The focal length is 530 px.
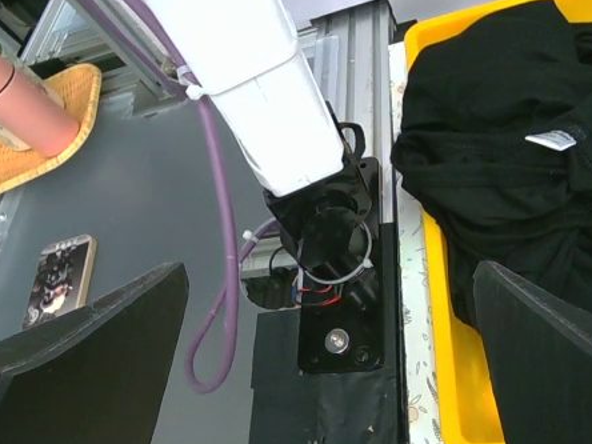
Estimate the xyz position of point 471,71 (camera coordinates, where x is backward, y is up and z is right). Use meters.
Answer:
(-0.329, 0.098, 0.114)

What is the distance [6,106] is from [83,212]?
150 millimetres

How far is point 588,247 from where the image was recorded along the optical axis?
0.296 metres

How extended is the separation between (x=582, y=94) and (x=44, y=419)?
299 millimetres

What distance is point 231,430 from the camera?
1.410 feet

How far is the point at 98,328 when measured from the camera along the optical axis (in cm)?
9.8

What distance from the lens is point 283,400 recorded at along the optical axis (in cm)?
42.2

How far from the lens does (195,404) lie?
45.6cm

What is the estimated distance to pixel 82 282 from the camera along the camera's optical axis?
577 millimetres

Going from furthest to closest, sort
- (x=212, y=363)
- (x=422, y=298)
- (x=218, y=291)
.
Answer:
(x=218, y=291), (x=212, y=363), (x=422, y=298)

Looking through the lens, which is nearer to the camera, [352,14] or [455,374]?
[455,374]

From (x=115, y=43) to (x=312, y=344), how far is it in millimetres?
425

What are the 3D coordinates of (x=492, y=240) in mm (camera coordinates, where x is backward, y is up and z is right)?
(-315, -12, 121)

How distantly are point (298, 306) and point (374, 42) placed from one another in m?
0.315

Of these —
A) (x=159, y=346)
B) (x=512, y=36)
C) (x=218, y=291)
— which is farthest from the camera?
(x=218, y=291)

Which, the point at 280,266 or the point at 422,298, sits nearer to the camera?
the point at 422,298

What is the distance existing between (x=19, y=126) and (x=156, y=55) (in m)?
0.186

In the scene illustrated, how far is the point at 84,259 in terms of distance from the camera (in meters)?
0.592

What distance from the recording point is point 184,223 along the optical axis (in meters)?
0.568

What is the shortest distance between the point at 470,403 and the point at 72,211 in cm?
52.0

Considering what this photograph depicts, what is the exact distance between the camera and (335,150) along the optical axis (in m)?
0.319

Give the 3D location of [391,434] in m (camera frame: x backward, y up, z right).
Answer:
(-0.377, -0.153, 0.069)

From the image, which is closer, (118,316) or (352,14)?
(118,316)
